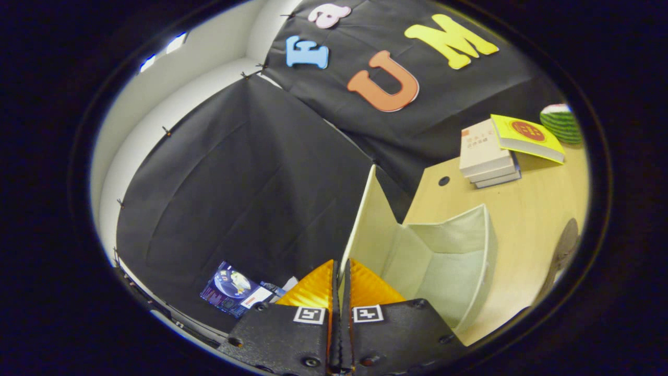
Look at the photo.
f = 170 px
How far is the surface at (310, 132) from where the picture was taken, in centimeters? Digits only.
90.2

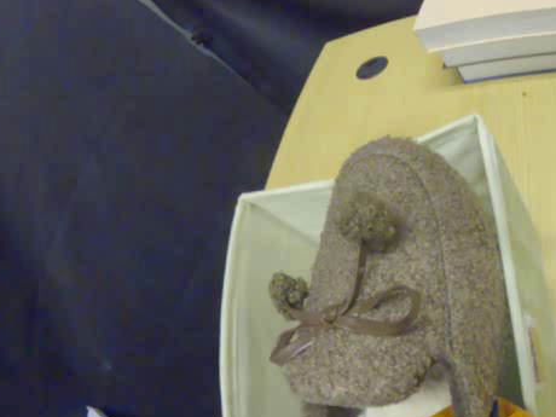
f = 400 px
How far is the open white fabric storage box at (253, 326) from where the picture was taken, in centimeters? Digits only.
27.2

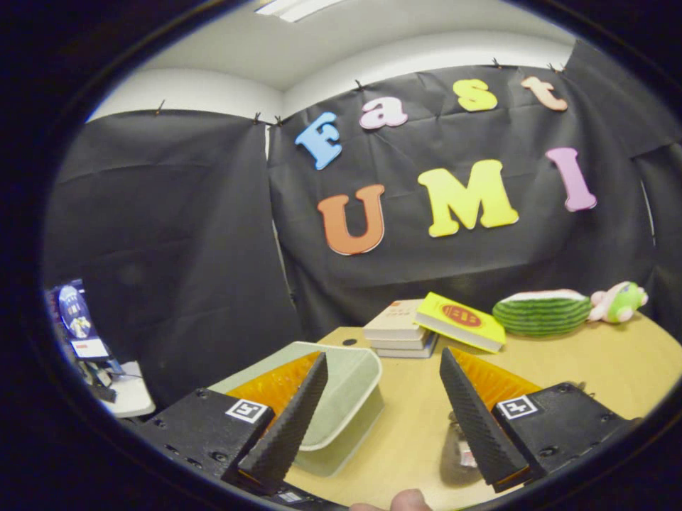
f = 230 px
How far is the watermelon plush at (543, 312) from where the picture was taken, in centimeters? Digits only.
40.8

